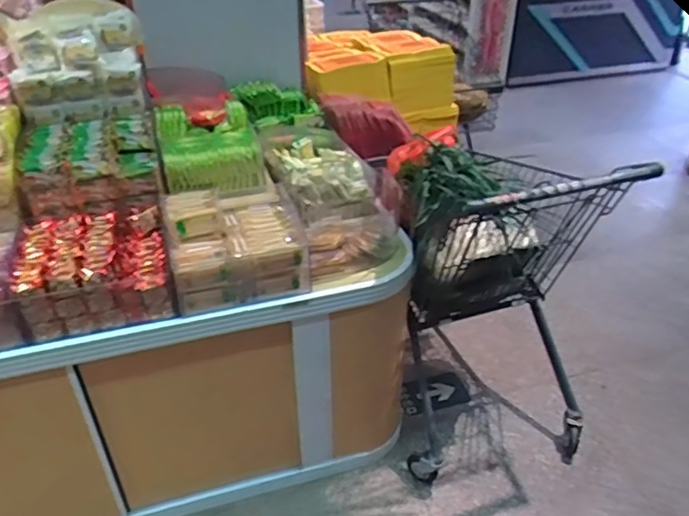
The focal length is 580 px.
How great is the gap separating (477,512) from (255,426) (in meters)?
0.663

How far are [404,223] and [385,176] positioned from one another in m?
0.145

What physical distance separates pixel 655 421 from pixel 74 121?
1.886 meters

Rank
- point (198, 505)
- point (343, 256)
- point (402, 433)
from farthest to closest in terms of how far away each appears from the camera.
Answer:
point (402, 433)
point (198, 505)
point (343, 256)

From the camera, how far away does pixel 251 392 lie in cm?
157.4

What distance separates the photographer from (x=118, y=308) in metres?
1.246

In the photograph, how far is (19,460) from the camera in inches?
55.71

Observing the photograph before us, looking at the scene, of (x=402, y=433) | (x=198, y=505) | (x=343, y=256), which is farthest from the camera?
(x=402, y=433)

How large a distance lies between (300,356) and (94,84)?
862 mm

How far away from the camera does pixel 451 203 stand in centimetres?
123.5

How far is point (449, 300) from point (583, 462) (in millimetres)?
627

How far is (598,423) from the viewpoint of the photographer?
1.784 metres

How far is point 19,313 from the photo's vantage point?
118.3cm

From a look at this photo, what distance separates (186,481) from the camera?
166.0 centimetres

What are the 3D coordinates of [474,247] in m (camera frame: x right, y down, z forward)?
(0.323, -0.027, 1.452)

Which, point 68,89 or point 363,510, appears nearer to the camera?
point 68,89

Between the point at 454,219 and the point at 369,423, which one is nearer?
the point at 454,219

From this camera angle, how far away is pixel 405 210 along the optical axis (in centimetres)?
166.1

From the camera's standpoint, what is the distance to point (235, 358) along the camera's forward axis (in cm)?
146.9

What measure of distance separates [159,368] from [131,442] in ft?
0.887

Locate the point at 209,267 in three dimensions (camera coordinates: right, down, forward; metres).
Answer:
(-0.289, 0.020, 1.249)

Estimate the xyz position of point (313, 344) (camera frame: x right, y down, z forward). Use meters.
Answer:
(-0.079, 0.218, 1.474)

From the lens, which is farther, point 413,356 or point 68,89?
point 413,356
